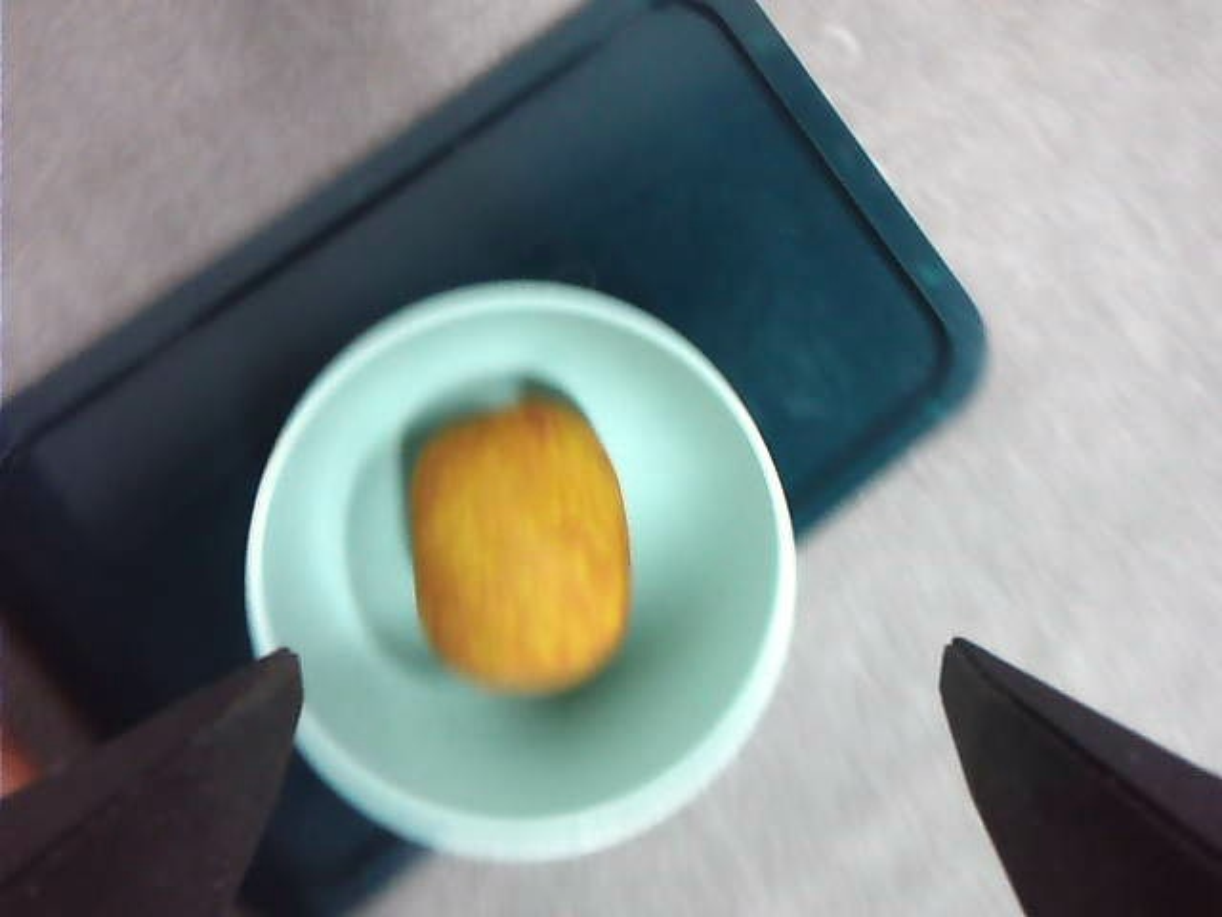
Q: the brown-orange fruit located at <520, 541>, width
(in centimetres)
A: About 5.3 centimetres across.
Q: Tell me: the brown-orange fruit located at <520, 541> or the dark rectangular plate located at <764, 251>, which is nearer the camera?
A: That's the brown-orange fruit.
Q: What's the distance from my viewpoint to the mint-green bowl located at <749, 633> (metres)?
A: Depth: 0.213 metres.
